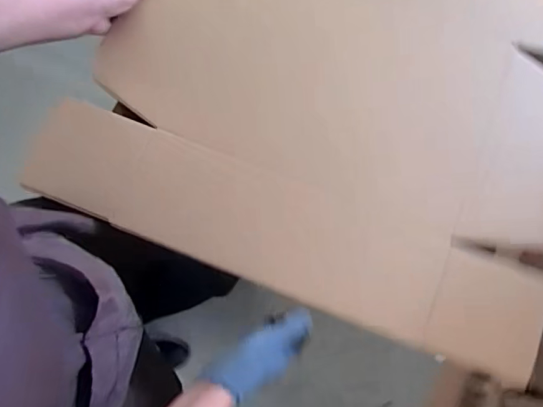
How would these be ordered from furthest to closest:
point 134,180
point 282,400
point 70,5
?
point 282,400
point 134,180
point 70,5

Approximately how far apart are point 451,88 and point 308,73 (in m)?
0.200

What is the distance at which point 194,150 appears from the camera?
2.024 feet

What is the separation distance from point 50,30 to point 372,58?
403 mm

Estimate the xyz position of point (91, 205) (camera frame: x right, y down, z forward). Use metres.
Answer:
(-0.229, -0.001, 0.617)

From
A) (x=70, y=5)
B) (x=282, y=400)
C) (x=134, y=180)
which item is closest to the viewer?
(x=70, y=5)

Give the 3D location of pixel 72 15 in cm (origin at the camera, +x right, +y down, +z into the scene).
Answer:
(-23.3, -22.5, 54.7)

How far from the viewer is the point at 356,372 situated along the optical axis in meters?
1.342

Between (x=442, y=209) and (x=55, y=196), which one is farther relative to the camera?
(x=55, y=196)

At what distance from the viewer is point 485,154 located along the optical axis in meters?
0.565

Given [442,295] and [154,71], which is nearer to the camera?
[442,295]

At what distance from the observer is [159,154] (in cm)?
62.0

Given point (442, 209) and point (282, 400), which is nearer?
point (442, 209)

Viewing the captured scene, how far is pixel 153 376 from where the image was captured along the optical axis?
746mm

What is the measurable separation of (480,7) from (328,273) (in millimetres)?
420

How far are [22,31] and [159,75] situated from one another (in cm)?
18.1

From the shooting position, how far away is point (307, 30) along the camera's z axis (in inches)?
25.01

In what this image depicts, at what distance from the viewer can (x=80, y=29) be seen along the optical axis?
0.578 metres

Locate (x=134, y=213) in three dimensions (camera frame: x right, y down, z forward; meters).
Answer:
(-0.174, 0.010, 0.614)

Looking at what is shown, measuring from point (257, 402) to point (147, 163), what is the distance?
987 millimetres

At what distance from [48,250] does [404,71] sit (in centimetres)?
49.3

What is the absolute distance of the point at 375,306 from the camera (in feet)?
1.861

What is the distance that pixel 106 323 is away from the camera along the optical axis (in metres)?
0.514
